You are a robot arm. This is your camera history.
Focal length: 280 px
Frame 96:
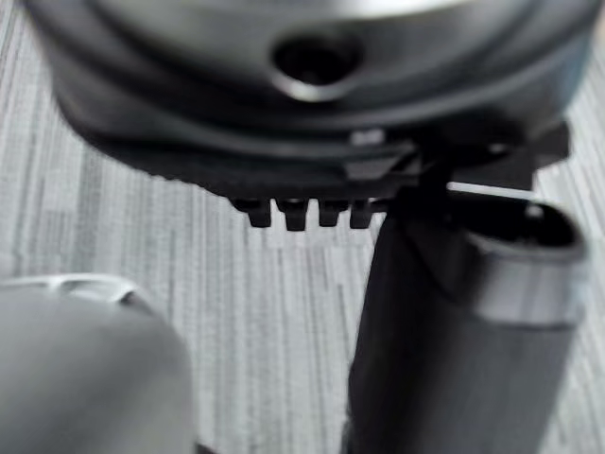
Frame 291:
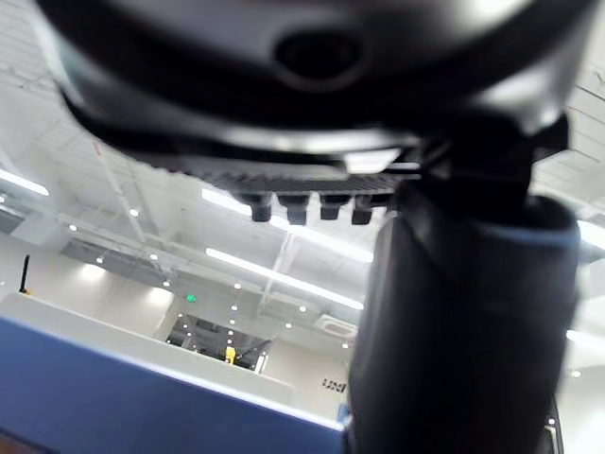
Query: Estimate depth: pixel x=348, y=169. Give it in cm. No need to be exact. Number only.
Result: 6
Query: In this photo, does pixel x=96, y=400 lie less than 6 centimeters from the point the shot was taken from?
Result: no
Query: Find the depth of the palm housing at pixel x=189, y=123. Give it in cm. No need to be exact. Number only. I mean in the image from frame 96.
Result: 4
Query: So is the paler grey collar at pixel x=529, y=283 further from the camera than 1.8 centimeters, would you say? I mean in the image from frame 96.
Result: yes
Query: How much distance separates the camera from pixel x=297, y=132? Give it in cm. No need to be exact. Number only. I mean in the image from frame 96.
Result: 4
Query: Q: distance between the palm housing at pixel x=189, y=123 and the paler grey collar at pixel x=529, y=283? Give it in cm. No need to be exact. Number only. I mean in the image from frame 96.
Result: 5
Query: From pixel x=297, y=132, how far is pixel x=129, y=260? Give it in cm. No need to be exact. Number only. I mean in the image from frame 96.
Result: 52
